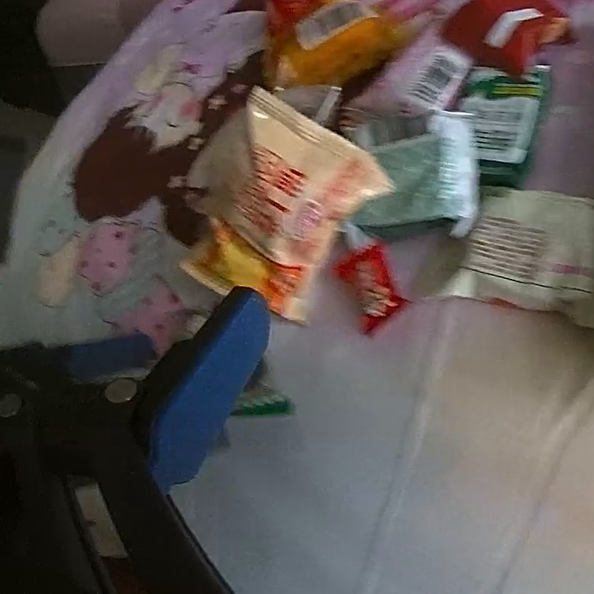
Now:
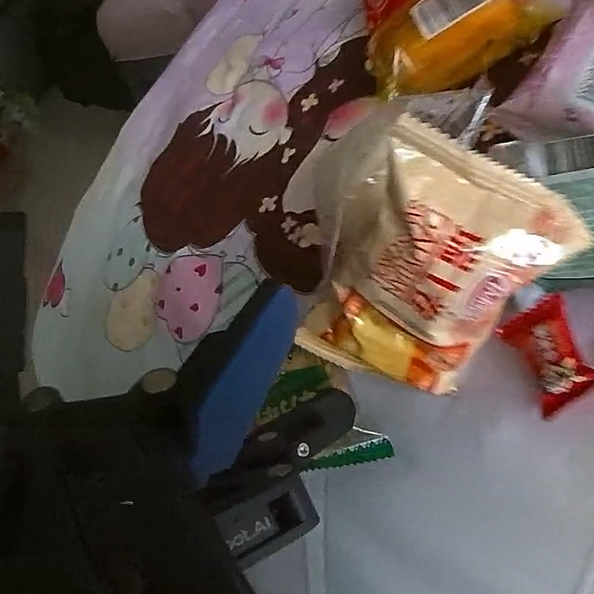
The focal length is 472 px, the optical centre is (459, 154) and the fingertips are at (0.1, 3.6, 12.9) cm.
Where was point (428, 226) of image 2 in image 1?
[268, 163]
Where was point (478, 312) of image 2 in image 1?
[304, 233]
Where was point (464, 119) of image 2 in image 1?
[318, 106]
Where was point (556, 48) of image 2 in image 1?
[400, 57]
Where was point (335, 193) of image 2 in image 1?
[222, 161]
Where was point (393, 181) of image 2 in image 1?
[248, 132]
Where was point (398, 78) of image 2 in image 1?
[282, 81]
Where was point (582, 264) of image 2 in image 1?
[391, 211]
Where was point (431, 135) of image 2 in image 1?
[277, 104]
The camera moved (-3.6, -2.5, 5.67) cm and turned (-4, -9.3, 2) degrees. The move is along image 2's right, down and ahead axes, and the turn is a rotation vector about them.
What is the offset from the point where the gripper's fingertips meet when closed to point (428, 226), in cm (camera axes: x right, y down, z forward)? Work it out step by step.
Same point in image 1: (268, 163)
Lens distortion: small
With the camera's turn undone = (268, 163) rotated by (4, 9.3, -2) degrees = (352, 135)
Parallax in y = 135 - 226 = -91 px
Pixels from centre = 135 - 154 = -19 px
Depth = (focal length · move down - pixels from centre · move ahead) / parallax = (472 · (-2.5) - (-19) · 5.67) / (-91) = (-1180 - (-107.73)) / (-91) = -1072.27 / (-91) = 11.8 cm
Right of the camera = (x - centre x) · depth / focal length = (428 - 459) · 11.8 / 472 = -0.8 cm
Down from the camera = (y - centre y) · depth / focal length = (226 - 154) · 11.8 / 472 = 1.8 cm
Offset = (right, down, depth) - fingertips = (-0.8, 1.8, 11.8) - (0.1, 3.6, 12.9) = (-0.9, -1.8, -1.1) cm
Would the fingertips close on that exact spot? no
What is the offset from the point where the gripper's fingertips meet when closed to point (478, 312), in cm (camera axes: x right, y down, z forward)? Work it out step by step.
Same point in image 1: (304, 233)
Lens distortion: small
With the camera's turn undone = (304, 233) rotated by (4, 9.3, -2) degrees = (388, 201)
Parallax in y = 201 - 312 = -111 px
Pixels from centre = 201 - 154 = 47 px
Depth = (focal length · move down - pixels from centre · move ahead) / parallax = (472 · (-2.5) - 47 · 5.67) / (-111) = (-1180 - 266.49) / (-111) = -1446.49 / (-111) = 13.0 cm
Right of the camera ≈ 0.6 cm
Down from the camera ≈ 4.6 cm
Offset = (right, down, depth) - fingertips = (0.6, 4.6, 13.0) - (0.1, 3.6, 12.9) = (0.5, 1.0, 0.1) cm
Would the fingertips close on that exact spot? yes
